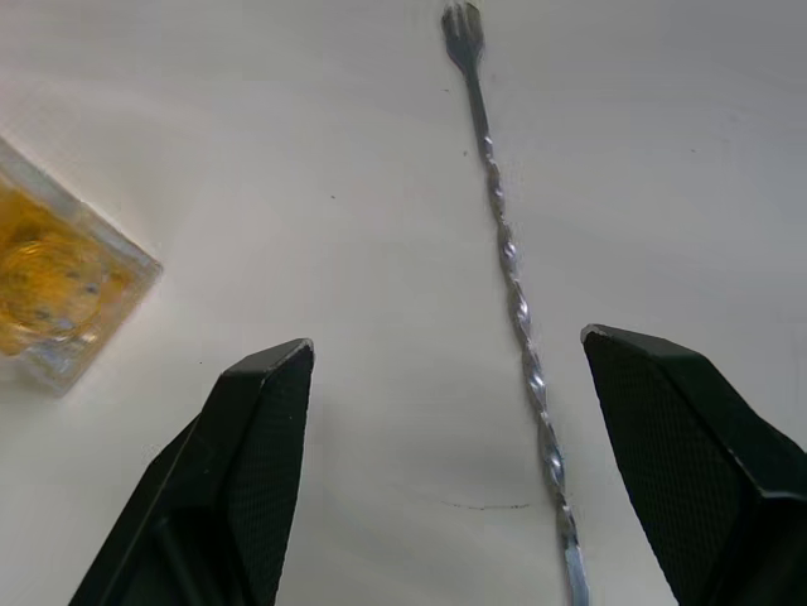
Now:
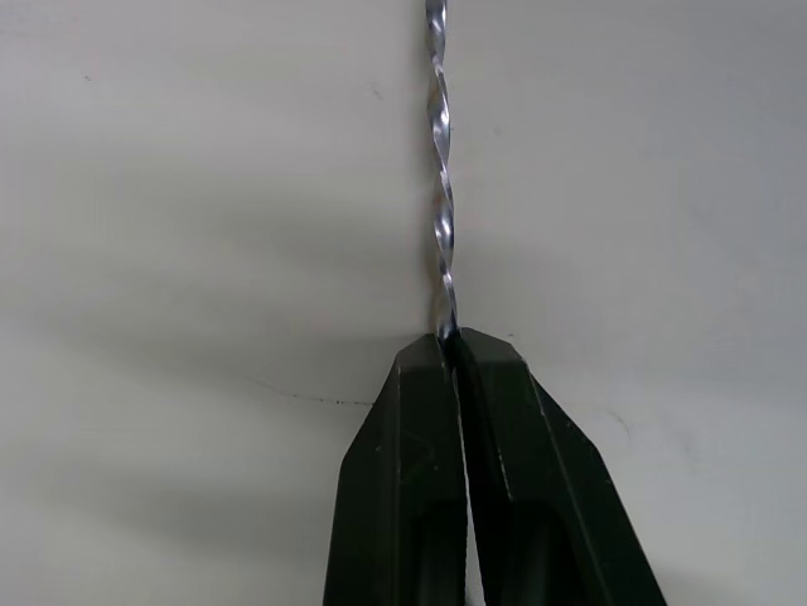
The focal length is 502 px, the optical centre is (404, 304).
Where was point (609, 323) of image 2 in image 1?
hidden
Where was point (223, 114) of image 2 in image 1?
[350, 289]
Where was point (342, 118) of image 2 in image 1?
[431, 296]
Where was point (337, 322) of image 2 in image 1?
[421, 437]
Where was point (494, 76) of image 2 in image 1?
[534, 275]
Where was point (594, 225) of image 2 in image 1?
hidden
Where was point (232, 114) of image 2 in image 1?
[356, 289]
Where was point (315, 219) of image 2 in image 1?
[409, 362]
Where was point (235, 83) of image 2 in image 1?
[359, 270]
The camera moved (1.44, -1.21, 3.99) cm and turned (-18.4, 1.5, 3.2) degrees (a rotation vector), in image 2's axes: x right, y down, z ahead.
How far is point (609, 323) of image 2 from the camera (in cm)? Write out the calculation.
Same point in image 1: hidden, so can't triangulate
Depth ≈ 9.3 cm
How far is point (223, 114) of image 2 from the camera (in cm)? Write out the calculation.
Same point in image 1: (350, 289)
Lens distortion: small
Corrected for the turn = (350, 289) rotated by (18.4, -1.5, -3.2) degrees = (327, 124)
Disparity in x = 327 − 223 = 104 px
Pixels from centre = 327 − 404 = -77 px
Depth = (focal length × move right − pixels from centre × move ahead) ÷ disparity = (502 × 1.44 − (-77) × 3.99) ÷ 104 = (722.88 − (-307.23)) ÷ 104 = 1030.11 ÷ 104 = 9.9 cm
